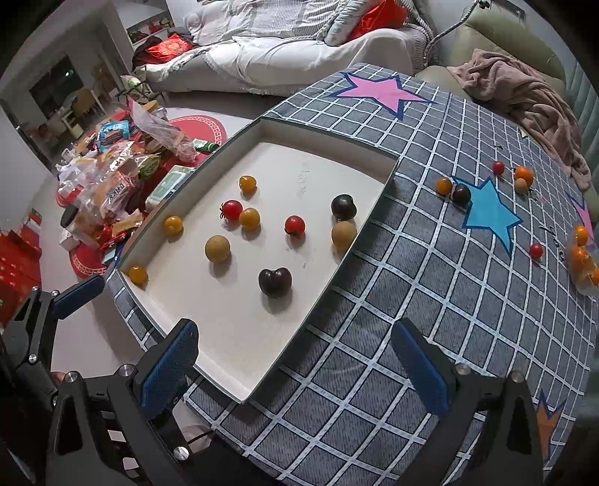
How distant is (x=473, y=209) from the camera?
226 mm

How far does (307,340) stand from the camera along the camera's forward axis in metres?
0.191

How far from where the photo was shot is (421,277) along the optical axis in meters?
0.201

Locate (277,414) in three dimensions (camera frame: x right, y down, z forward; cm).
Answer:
(-1.4, 13.7, 16.5)

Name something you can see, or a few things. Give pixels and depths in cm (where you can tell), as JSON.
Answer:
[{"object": "clear bag", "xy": [582, 258]}, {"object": "pink blanket", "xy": [524, 97]}, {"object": "white tray", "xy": [240, 359], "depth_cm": 18.8}]

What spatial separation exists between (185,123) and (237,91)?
0.752m

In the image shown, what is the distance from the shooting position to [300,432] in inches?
6.12

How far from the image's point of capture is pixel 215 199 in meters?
0.272

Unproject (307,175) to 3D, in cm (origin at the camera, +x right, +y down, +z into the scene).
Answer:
(1.6, -9.7, 26.9)

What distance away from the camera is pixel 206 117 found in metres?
0.759

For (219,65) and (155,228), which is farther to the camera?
(219,65)

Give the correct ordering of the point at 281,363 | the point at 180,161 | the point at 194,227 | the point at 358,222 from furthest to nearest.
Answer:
the point at 180,161, the point at 194,227, the point at 358,222, the point at 281,363

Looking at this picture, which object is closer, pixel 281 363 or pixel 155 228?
pixel 281 363

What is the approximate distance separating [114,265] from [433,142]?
508 millimetres

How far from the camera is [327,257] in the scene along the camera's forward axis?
220 millimetres

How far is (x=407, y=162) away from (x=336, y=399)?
294 millimetres

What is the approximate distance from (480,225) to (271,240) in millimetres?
255

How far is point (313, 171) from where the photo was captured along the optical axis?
0.272 meters
